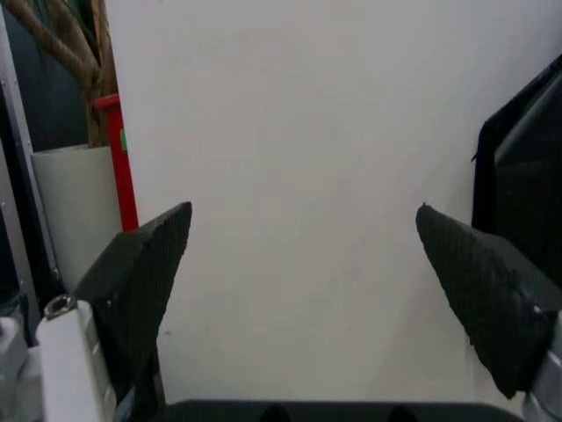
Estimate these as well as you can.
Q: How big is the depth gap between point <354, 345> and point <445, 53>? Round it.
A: 11 cm
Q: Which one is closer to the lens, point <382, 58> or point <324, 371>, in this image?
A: point <382, 58>
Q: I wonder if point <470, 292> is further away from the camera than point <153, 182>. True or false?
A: false
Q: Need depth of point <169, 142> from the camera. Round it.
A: 54 cm
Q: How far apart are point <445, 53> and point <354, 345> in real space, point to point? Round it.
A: 40 cm
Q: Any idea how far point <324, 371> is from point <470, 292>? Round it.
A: 52 cm
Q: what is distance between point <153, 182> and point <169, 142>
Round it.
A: 7 cm
